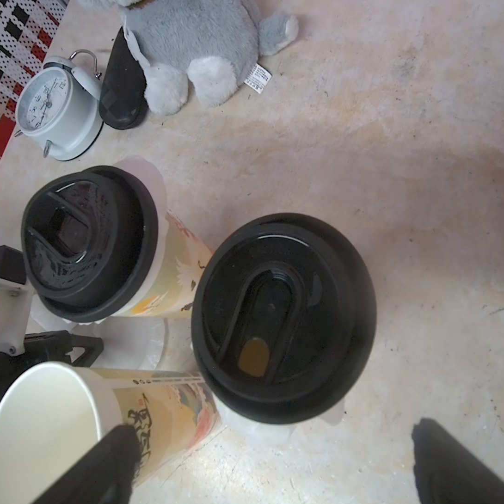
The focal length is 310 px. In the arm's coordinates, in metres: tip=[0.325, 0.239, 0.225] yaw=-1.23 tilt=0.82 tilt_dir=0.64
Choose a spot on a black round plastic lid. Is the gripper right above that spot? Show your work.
Black round plastic lid: pixel (89, 239)
Where the gripper would land: (299, 432)
Error right in the image: about -0.115 m
Error up in the image: about 0.089 m
Image right, in the arm's axes = (cos(yaw), sin(yaw)) = (cos(-1.23), sin(-1.23)) = (0.334, -0.942)
Image up, in the arm's axes = (-sin(yaw), cos(yaw)) = (0.942, 0.334)
Move = error right * image right + error up * image up = -0.115 * (0.334, -0.942) + 0.089 * (0.942, 0.334) = (0.045, 0.138) m
New position = tip + move = (0.325, 0.239) + (0.045, 0.138) = (0.370, 0.377) m
Length of the move = sqrt(0.045^2 + 0.138^2) = 0.145 m
Lined up (within 0.02 m)? 0.145 >= 0.02, so no
